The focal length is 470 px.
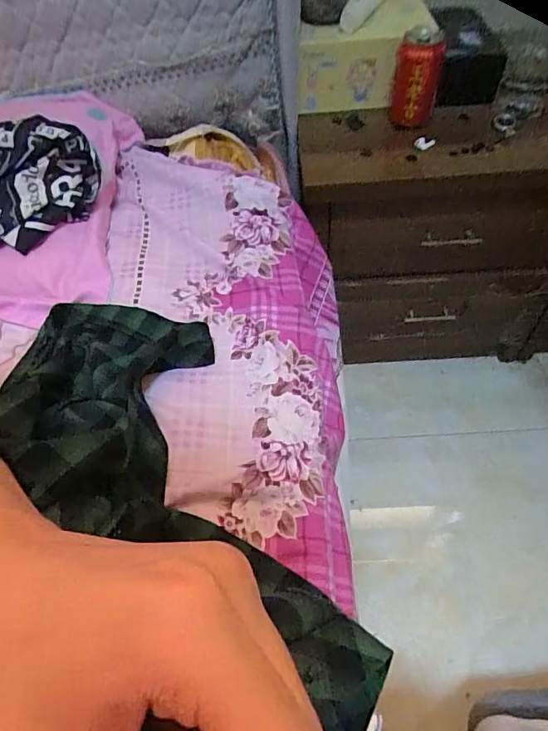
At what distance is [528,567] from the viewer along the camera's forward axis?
79.8 centimetres

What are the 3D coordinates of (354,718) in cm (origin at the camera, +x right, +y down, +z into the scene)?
(5.2, 22.6, 30.4)

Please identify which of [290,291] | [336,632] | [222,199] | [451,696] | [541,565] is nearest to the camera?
[336,632]

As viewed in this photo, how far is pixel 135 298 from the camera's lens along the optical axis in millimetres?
559

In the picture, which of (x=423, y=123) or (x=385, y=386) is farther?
(x=385, y=386)

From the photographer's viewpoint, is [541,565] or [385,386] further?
[385,386]

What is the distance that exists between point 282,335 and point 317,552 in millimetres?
235

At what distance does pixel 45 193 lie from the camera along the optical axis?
0.571 m

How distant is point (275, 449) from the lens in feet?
1.529

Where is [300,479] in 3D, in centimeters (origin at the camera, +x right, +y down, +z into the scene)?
(2.5, 11.0, 45.8)

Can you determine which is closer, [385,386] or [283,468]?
[283,468]

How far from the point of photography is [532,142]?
68.8 centimetres

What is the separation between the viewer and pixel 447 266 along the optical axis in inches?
31.47

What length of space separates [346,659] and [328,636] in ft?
0.047

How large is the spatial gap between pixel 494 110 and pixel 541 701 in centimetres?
80.6

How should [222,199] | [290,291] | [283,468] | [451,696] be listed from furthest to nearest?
[451,696], [222,199], [290,291], [283,468]

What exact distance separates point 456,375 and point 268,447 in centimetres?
66.5

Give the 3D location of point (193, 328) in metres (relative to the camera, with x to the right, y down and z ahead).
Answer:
(-0.086, -0.040, 0.509)

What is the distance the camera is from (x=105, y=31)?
2.143 feet

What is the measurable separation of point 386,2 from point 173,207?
1.597 ft

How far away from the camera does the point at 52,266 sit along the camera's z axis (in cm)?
57.3

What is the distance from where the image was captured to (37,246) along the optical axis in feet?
1.878

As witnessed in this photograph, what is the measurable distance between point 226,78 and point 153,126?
13.3 cm
